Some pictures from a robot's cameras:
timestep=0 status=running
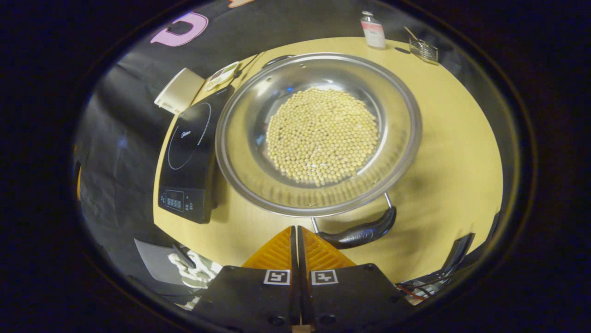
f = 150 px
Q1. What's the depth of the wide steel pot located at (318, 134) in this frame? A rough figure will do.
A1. About 218mm.

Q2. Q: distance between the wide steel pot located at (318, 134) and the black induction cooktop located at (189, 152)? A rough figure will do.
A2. About 268mm.

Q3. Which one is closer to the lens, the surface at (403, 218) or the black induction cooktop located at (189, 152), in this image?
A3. The surface at (403, 218).

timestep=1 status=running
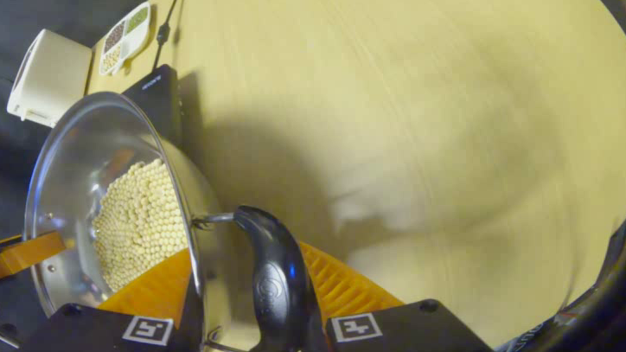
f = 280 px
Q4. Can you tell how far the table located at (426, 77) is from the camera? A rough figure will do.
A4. About 227mm.

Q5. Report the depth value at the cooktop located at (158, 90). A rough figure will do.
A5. About 269mm.

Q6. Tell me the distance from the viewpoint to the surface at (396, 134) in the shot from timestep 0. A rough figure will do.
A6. About 153mm.

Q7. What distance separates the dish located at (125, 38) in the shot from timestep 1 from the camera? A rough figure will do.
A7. About 380mm.

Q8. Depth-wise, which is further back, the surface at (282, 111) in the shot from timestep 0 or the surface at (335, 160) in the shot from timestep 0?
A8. The surface at (282, 111) in the shot from timestep 0.

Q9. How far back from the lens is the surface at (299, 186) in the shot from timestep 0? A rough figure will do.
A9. About 204mm.

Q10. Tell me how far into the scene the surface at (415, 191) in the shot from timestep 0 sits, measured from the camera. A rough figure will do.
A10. About 154mm.

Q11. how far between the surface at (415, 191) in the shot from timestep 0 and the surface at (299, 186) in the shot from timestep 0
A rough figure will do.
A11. About 168mm.

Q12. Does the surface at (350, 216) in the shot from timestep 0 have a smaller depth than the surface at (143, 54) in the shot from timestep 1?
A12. Yes.

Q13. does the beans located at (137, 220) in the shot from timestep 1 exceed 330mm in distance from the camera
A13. No.

